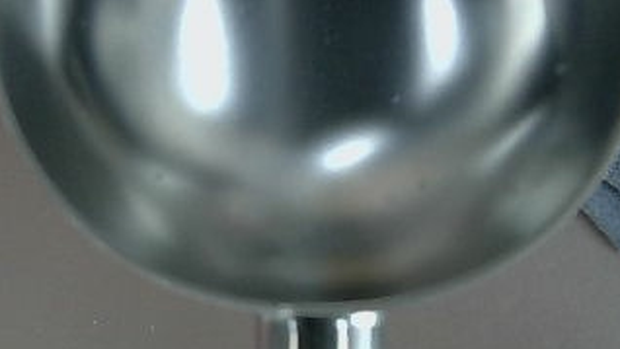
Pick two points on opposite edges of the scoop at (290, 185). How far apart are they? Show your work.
Actual span ~ 8.8 cm
Endpoints: (53, 185), (591, 185)
Span in pixels = 591 - 53 = 538 px
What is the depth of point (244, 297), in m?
0.128
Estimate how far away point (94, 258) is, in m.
0.353
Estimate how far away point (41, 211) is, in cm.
34.6
